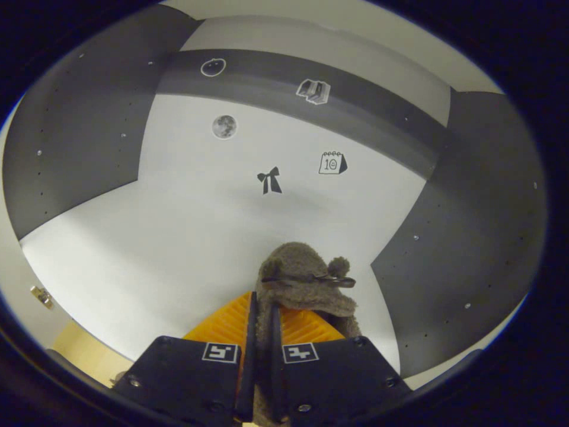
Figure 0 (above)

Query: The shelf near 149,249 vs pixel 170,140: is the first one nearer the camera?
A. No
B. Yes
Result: B
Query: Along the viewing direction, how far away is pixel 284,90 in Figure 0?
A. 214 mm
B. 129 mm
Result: A
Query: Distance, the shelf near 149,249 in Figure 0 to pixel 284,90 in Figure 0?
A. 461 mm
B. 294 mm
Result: B
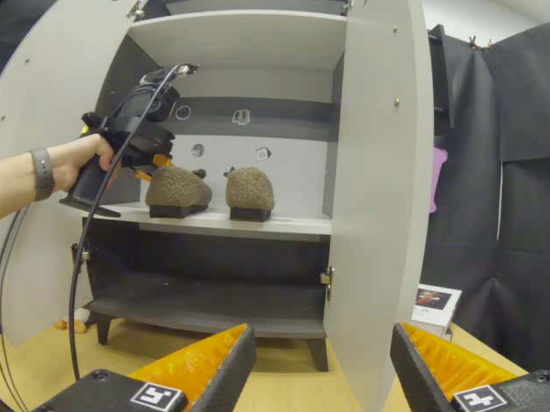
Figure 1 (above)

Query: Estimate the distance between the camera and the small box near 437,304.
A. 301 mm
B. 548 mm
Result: B
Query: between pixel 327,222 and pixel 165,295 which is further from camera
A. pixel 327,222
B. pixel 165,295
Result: B
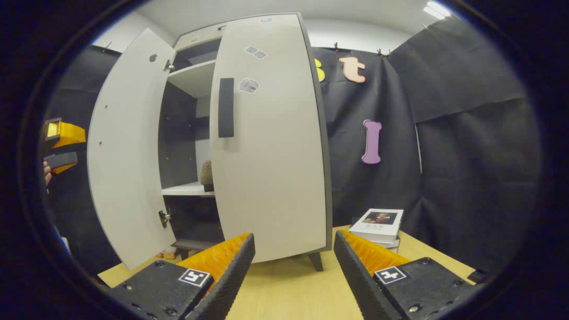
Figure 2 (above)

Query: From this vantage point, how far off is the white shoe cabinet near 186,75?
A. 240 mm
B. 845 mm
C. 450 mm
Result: C
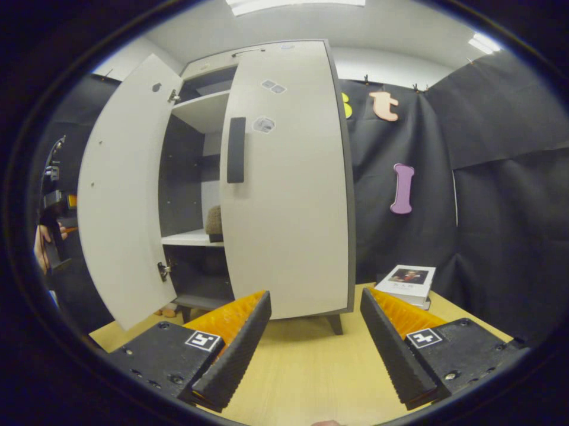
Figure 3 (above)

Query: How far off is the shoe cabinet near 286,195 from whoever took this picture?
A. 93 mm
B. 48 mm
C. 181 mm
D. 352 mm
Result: D
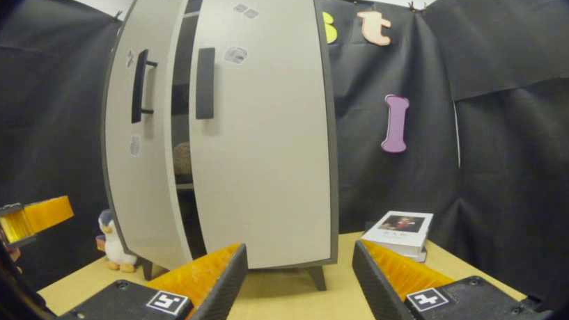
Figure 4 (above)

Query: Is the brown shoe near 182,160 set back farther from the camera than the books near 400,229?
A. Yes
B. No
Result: B
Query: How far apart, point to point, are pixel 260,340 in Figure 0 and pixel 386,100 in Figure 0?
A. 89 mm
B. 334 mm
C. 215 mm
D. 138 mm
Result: B
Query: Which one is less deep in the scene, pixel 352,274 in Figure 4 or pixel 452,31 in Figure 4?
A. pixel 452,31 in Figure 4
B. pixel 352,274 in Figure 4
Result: B
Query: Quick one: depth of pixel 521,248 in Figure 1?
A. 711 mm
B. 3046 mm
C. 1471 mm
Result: A
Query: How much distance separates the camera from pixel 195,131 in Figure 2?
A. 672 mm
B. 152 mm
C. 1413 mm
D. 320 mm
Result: A
